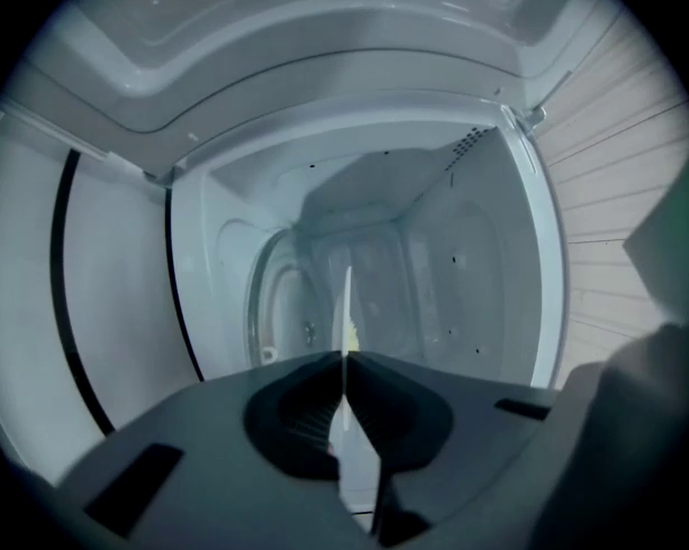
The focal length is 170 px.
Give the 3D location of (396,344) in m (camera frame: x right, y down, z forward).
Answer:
(0.101, 0.136, 0.312)

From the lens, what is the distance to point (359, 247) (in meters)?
0.284

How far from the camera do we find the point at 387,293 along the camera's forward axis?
0.294 metres

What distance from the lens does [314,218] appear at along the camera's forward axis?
0.227 m

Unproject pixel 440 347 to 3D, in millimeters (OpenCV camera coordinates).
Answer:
(159, 122, 251)

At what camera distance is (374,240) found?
28.1 cm

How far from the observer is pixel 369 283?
11.50 inches

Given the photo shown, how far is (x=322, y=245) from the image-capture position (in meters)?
0.284

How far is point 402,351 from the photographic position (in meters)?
0.314

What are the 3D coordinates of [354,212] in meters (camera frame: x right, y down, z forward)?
(0.015, -0.091, 0.236)

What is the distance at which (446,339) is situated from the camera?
0.231 metres

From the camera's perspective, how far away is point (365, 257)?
28.6cm
